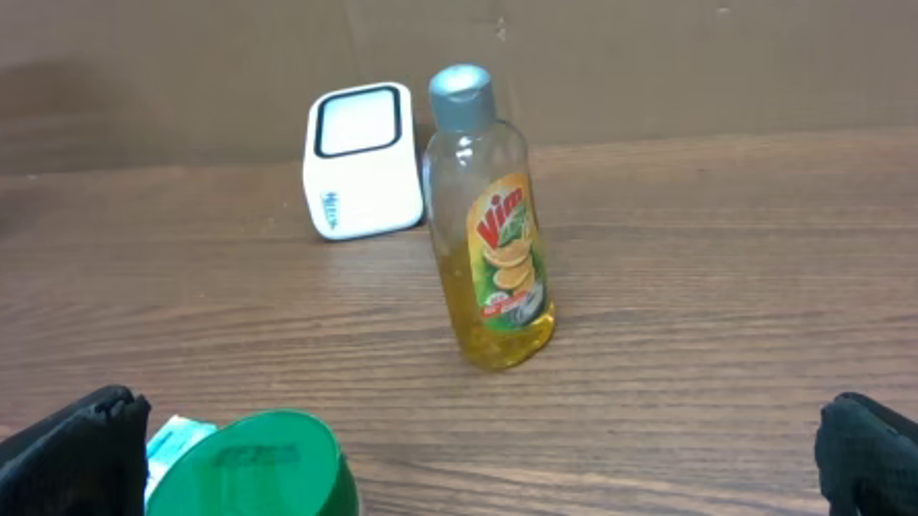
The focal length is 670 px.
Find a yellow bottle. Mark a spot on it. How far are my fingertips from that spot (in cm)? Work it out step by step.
Where the fingertips would meet: pixel (497, 425), depth ≈ 9.5 cm
Yellow bottle: pixel (475, 162), depth ≈ 33.0 cm
Ahead = object depth − fingertip depth = 33.0 − 9.5 = 23.5 cm
Right of the fingertips ≈ -1.1 cm
Down from the fingertips ≈ -4.3 cm
Total distance = √(ahead² + right² + down²) = √(23.5² + (-1.1)² + (-4.3)²) = 23.9 cm
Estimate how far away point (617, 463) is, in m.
0.303
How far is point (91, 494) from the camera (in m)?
0.077
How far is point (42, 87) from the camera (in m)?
0.767
